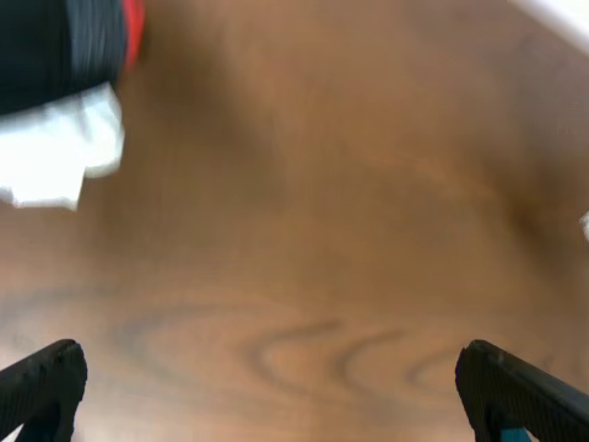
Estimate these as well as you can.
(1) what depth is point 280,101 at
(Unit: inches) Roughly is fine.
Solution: ~16in
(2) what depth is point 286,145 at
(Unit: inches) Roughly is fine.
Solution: ~16in
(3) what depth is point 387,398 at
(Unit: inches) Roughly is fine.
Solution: ~17in
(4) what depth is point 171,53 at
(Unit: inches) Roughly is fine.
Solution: ~14in
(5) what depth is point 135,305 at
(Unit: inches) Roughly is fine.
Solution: ~12in
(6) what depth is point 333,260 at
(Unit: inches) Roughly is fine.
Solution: ~16in
